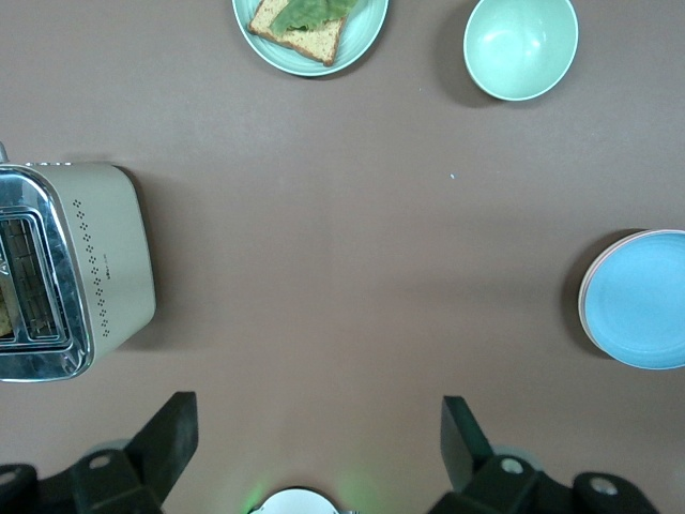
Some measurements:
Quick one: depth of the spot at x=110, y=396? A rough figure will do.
68 centimetres.
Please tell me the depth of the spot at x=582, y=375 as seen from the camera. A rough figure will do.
64 centimetres.
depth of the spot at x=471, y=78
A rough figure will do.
55 centimetres from the camera.
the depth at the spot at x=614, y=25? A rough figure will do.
Roughly 53 centimetres from the viewpoint.
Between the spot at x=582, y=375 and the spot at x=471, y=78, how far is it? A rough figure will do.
My estimate is 48 centimetres.
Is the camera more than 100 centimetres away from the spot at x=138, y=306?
no
